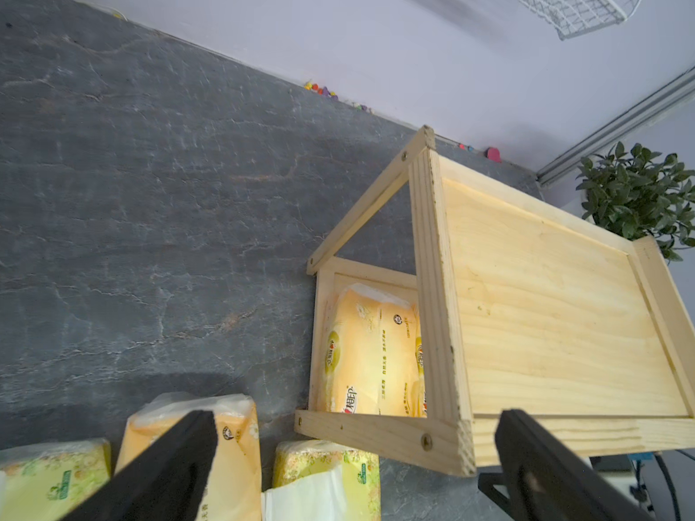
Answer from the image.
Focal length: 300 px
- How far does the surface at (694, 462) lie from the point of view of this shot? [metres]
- 0.522 metres.
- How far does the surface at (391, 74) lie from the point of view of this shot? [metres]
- 0.516 metres.
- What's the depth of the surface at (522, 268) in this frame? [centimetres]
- 23.9 centimetres.
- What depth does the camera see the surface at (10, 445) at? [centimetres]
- 22.4 centimetres.
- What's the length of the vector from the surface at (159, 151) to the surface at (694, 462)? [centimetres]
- 95.7 centimetres.
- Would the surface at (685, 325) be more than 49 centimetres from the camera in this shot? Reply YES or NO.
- NO.
